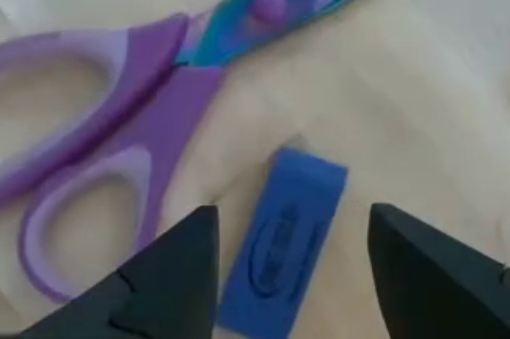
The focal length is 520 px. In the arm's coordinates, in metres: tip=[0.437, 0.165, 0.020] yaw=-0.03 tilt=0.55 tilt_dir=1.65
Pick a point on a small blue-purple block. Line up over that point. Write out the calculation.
Small blue-purple block: at (283, 256)
Spot straight below the gripper: (303, 237)
Offset right in the image ≈ -0.006 m
Offset up in the image ≈ -0.005 m
Image right, in the arm's axes = (cos(yaw), sin(yaw)) = (cos(-0.03), sin(-0.03)) = (1.000, -0.030)
Image up, in the arm's axes = (-sin(yaw), cos(yaw)) = (0.030, 1.000)
Move = offset right · image right + offset up · image up = -0.006 · (1.000, -0.030) + (-0.005) · (0.030, 1.000) = (-0.006, -0.005) m
New position = tip + move = (0.437, 0.165) + (-0.006, -0.005) = (0.431, 0.160) m
Distance to move = √((-0.006)² + (-0.005)²) = 0.008 m
Already lined up (within 0.02 m)? 0.008 < 0.02, so yes
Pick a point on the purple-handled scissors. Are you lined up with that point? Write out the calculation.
Purple-handled scissors: at (118, 116)
Spot straight below the gripper: (303, 237)
Offset right in the image ≈ -0.050 m
Offset up in the image ≈ 0.031 m
Image right, in the arm's axes = (cos(yaw), sin(yaw)) = (cos(-0.03), sin(-0.03)) = (1.000, -0.030)
Image up, in the arm's axes = (-sin(yaw), cos(yaw)) = (0.030, 1.000)
Move = offset right · image right + offset up · image up = -0.050 · (1.000, -0.030) + 0.031 · (0.030, 1.000) = (-0.049, 0.033) m
New position = tip + move = (0.437, 0.165) + (-0.049, 0.033) = (0.388, 0.198) m
Distance to move = √((-0.049)² + 0.033²) = 0.059 m
Lined up (within 0.02 m)? 0.059 ≥ 0.02, so no
